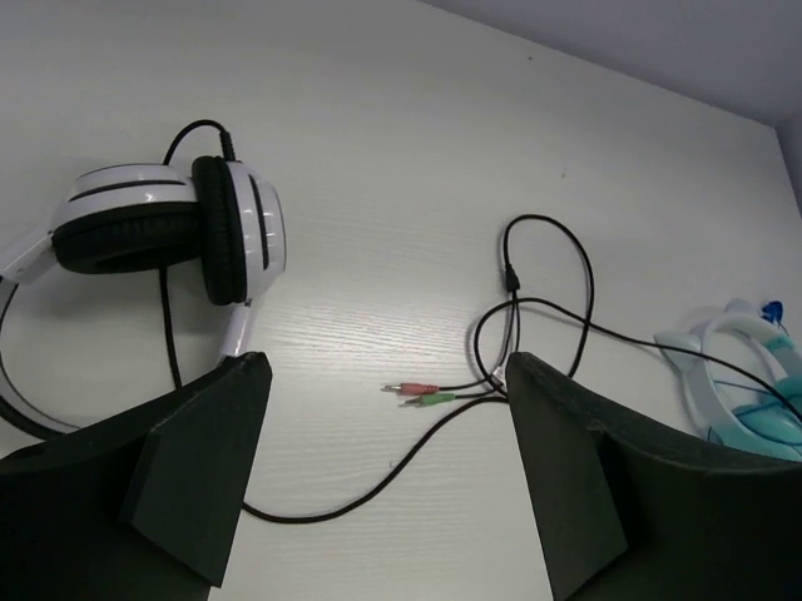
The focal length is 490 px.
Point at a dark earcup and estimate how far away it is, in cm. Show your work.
Location: (221, 232)
Edge pixels: (212, 157), (228, 304)
Span in pixels = sqrt((228 - 212)^2 + (304 - 157)^2) = 148 px
Physical span ≈ 9.4 cm
Depth = focal length * physical span / span in pixels = 490 * 9.4 / 148 = 31.1 cm
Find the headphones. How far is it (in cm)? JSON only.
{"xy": [129, 218], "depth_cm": 28.0}
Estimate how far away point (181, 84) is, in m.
0.416
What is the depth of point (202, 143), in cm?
40.8
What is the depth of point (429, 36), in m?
0.547
